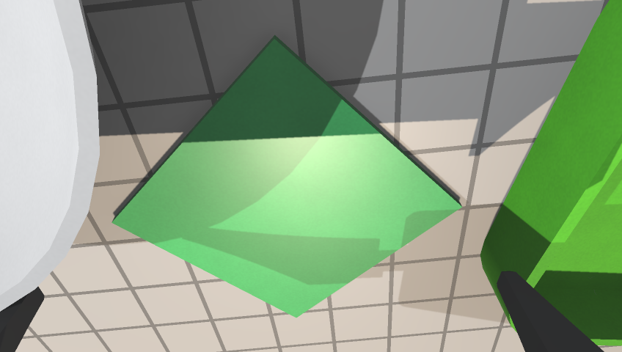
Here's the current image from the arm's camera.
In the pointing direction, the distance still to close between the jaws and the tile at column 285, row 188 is 2.7 centimeters.
